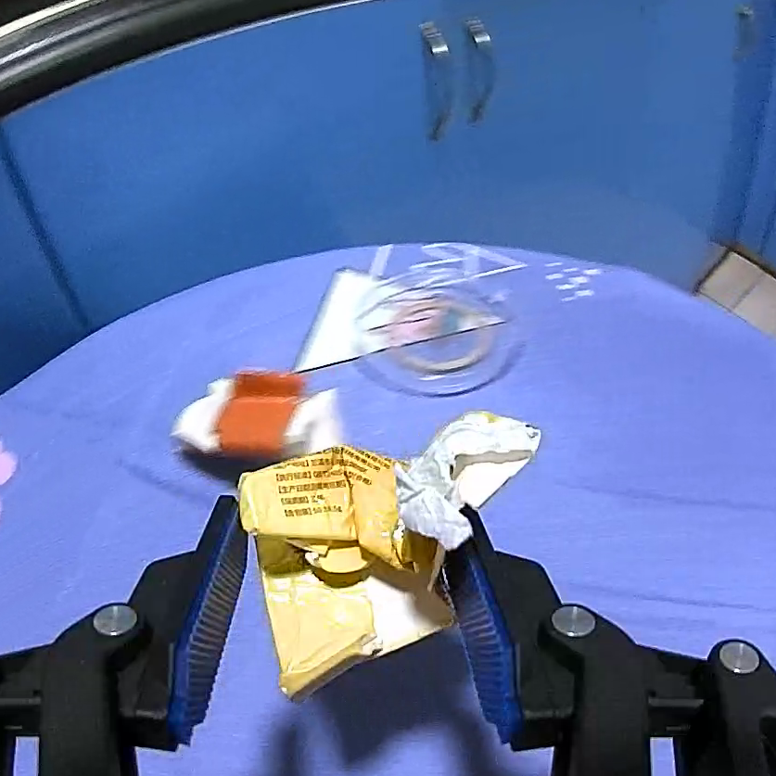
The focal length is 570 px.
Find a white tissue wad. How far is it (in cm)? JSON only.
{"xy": [477, 450], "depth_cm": 9.4}
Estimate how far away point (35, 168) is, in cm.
31.8
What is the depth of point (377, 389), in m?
0.279
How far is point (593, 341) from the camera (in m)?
0.286
